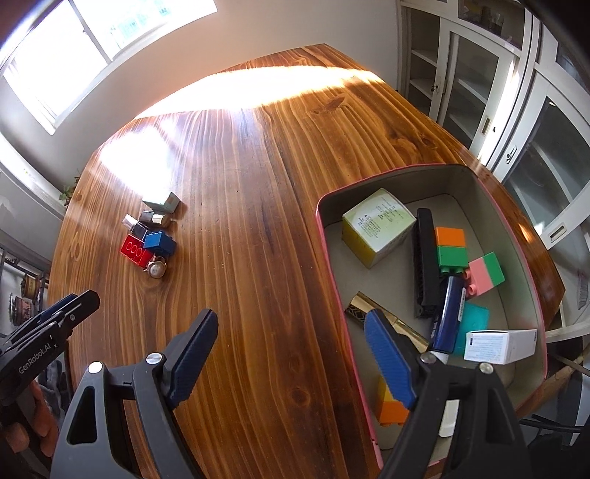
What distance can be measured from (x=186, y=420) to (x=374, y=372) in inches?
8.20

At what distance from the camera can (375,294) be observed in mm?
197

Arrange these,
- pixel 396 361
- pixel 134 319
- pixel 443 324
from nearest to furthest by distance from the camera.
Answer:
pixel 396 361 < pixel 443 324 < pixel 134 319

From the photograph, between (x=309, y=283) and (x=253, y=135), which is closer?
(x=309, y=283)

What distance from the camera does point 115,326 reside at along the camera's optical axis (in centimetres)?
24.8

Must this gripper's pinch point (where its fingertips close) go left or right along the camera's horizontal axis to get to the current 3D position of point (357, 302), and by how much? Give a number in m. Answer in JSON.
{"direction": "right", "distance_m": 0.054}

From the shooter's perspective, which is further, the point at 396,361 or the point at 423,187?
the point at 423,187

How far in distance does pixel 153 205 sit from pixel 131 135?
448 millimetres

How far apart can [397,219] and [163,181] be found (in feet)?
1.189

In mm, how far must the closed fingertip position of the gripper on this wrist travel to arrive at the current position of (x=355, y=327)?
88

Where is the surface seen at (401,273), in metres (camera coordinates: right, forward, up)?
(0.106, 0.199, -0.020)

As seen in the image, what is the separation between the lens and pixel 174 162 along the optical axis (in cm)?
35.1

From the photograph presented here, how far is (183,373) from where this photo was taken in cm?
6.8

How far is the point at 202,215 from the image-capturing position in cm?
28.1

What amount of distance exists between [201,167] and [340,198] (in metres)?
0.243

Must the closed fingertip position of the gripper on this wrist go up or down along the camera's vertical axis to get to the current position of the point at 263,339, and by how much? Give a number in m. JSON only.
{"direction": "down", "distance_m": 0.047}

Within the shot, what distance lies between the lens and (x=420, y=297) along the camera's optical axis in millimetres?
172

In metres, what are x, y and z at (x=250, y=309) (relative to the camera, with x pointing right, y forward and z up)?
(-0.041, 0.219, -0.057)

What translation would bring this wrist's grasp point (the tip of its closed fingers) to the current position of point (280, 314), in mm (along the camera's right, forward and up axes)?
(-12, 82, -23)

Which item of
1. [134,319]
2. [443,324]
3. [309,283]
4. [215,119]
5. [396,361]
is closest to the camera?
[396,361]

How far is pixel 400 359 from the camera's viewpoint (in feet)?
0.234

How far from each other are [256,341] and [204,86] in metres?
0.680

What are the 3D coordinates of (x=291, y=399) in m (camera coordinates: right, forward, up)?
(0.000, 0.177, -0.135)

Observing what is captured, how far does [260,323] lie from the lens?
21.2 centimetres

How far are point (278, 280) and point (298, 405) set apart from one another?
0.411 feet

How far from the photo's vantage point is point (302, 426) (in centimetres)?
16.4

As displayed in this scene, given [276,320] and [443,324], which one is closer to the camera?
[443,324]
